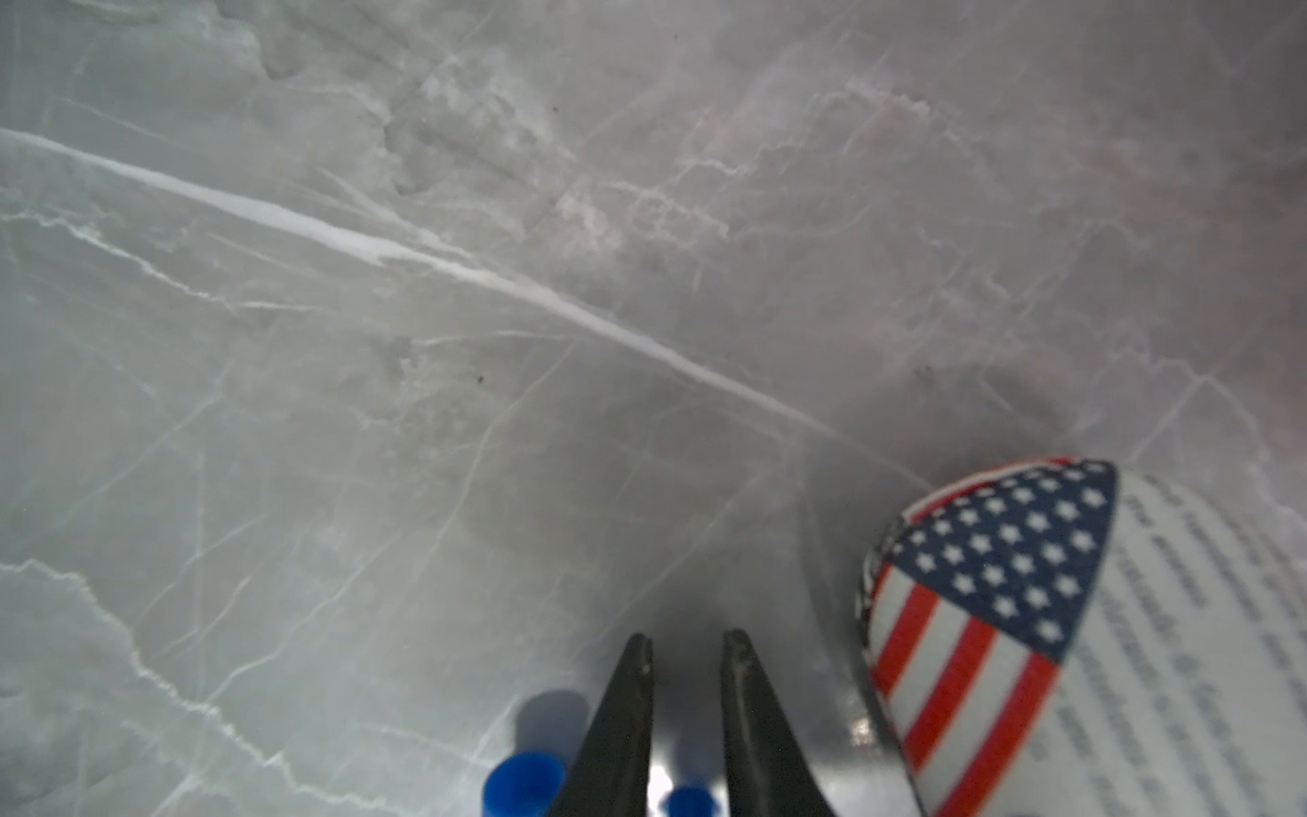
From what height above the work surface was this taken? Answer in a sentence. It's 9.8 cm up.
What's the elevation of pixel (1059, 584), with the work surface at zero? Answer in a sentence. It's 3.0 cm up.
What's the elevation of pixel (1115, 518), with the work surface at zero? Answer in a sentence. It's 2.9 cm up.
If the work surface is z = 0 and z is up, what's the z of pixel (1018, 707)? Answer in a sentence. It's 3.0 cm up.
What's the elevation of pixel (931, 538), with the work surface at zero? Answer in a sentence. It's 2.0 cm up.
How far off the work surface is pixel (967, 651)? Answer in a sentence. Its height is 2.7 cm.
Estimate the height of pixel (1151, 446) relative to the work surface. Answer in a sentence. Its height is 0.0 cm.
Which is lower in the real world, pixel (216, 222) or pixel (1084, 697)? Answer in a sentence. It's pixel (216, 222).
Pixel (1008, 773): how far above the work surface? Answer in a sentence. Its height is 2.9 cm.
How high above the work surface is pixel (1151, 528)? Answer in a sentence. It's 3.0 cm up.
